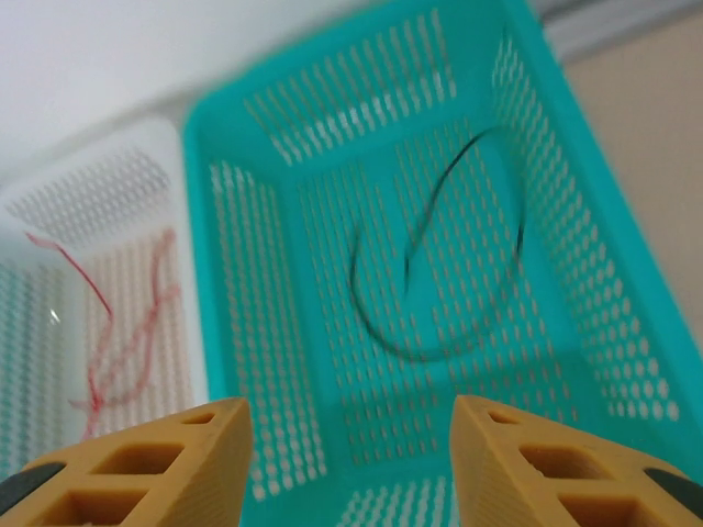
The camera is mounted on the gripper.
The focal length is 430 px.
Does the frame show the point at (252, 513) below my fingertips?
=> yes
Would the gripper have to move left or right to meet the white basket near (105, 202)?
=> left
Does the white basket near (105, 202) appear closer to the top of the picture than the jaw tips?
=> yes
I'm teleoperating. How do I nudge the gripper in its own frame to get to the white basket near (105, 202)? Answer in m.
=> 0.245 m to the left, 0.067 m down, 0.334 m forward
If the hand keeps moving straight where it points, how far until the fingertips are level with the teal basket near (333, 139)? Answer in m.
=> around 0.339 m
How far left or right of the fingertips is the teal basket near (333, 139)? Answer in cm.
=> 1.9 cm to the left
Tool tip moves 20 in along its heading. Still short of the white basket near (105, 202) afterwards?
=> no
